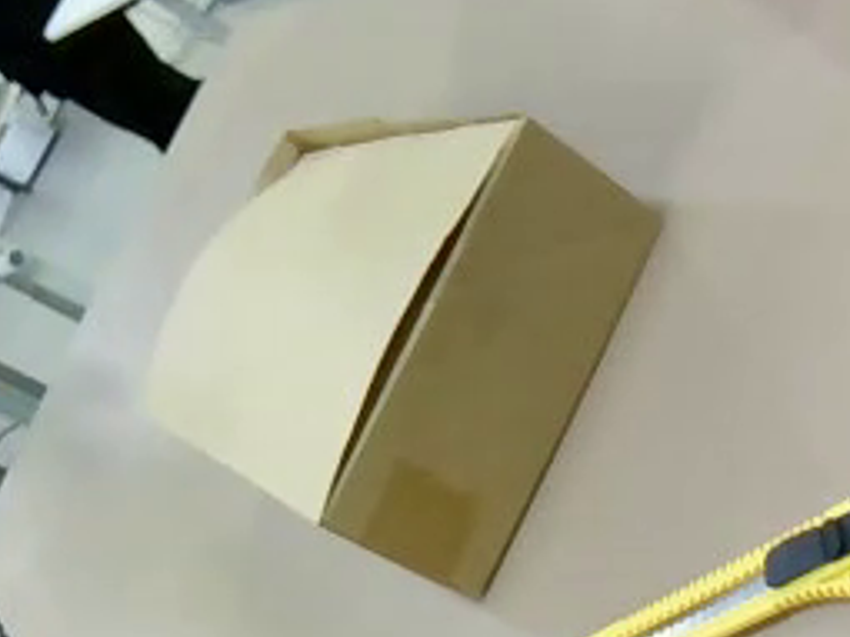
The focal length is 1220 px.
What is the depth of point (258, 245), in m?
0.635
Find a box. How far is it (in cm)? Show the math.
Position in the image: (388, 338)
Opposite edges: (297, 509), (491, 121)
Span in pixels = √((491 - 297)² + (509 - 121)²) = 434 px
Actual span ≈ 18.0 cm
Depth = focal length · actual span / span in pixels = 1220 · 18.0 / 434 = 50.6 cm
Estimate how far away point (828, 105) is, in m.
0.442
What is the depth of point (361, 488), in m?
0.474
